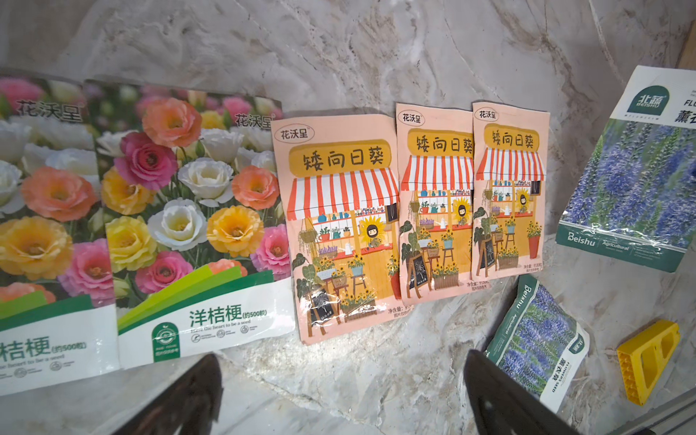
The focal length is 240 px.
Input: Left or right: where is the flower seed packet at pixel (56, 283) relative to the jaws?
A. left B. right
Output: A. left
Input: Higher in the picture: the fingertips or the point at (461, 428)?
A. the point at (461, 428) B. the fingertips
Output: B. the fingertips
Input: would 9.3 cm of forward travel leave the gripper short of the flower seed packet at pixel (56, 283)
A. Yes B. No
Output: B. No
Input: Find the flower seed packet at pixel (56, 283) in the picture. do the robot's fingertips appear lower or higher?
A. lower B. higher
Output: A. lower
